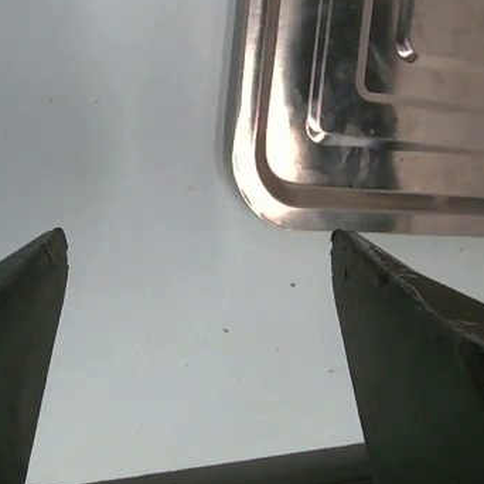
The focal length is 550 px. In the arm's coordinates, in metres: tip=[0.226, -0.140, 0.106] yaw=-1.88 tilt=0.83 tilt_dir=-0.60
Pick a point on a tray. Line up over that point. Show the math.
Tray: at (443, 74)
Going straight down, the gripper lands at: (135, 199)
Gap right in the picture ≈ 0.157 m
Gap up in the picture ≈ 0.057 m
Picture right, in the arm's axes = (cos(yaw), sin(yaw)) = (cos(-1.88), sin(-1.88)) = (-0.304, -0.953)
Picture up, in the arm's axes = (-sin(yaw), cos(yaw)) = (0.953, -0.304)
Move = gap right · picture right + gap up · picture up = 0.157 · (-0.304, -0.953) + 0.057 · (0.953, -0.304) = (0.007, -0.167) m
New position = tip + move = (0.226, -0.140) + (0.007, -0.167) = (0.233, -0.307) m
Distance to move = √(0.007² + (-0.167)²) = 0.167 m
Lined up before the move (within 0.02 m)? 0.167 ≥ 0.02, so no
